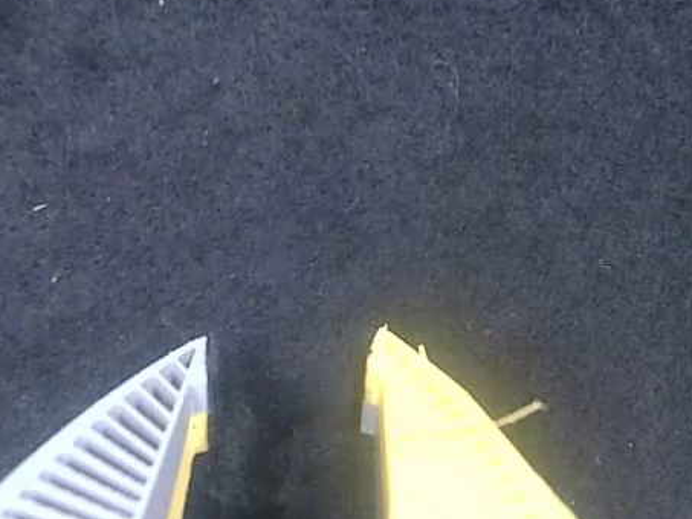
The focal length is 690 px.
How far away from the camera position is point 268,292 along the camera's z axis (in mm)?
151

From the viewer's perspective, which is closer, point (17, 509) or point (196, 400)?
point (17, 509)

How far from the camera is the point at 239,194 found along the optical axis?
15.0 centimetres

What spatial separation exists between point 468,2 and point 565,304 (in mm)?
77

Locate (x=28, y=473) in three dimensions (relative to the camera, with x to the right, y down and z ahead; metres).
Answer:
(-0.042, 0.028, 0.089)

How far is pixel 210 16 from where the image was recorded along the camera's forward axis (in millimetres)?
149

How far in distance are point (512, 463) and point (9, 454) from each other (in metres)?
0.098

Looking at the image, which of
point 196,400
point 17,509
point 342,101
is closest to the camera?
point 17,509

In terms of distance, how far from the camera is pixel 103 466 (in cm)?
9.2

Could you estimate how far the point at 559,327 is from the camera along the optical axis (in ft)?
0.570

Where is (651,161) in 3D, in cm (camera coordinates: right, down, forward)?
(7.8, -2.5, 18.3)

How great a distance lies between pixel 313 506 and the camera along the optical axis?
153 millimetres

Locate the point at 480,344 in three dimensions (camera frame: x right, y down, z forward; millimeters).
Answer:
(32, 20, 167)

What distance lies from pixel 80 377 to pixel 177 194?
43 mm

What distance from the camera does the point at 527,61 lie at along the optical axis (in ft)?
0.567

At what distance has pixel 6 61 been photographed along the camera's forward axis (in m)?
0.136

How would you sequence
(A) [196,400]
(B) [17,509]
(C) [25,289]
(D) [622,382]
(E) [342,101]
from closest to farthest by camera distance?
1. (B) [17,509]
2. (A) [196,400]
3. (C) [25,289]
4. (E) [342,101]
5. (D) [622,382]

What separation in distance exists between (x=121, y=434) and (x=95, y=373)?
0.146 ft

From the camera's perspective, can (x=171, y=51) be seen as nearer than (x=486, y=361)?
Yes

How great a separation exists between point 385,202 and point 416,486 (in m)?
0.081

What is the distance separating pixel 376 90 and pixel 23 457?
10.9 cm

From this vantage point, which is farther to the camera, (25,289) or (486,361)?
(486,361)

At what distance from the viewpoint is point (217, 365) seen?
147 mm
